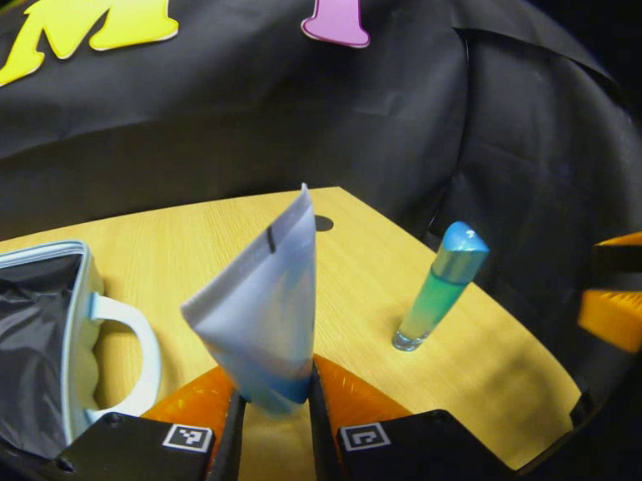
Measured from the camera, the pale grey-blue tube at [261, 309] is 6.7 cm away.
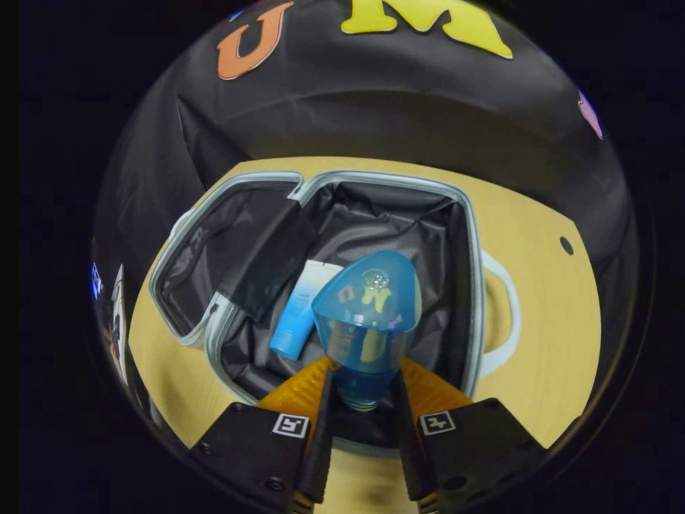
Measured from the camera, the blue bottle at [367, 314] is 7.5 cm away.
